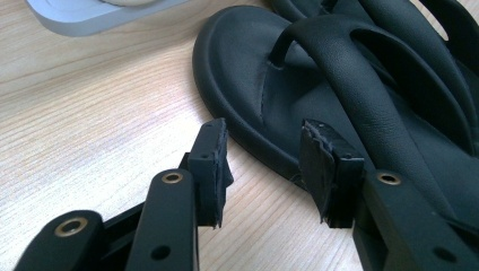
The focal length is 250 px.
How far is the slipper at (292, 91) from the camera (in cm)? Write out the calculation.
True size ≈ 20.7 cm
Endpoints: (193, 66), (471, 136)
Apparent size = √((471 - 193)² + (136 - 66)²) = 287 px
Distance from the camera = focal length × true size / apparent size = 250 × 20.7 / 287 = 18.0 cm
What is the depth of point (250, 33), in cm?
18.1
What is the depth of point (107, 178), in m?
0.136
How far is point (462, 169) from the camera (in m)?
0.176
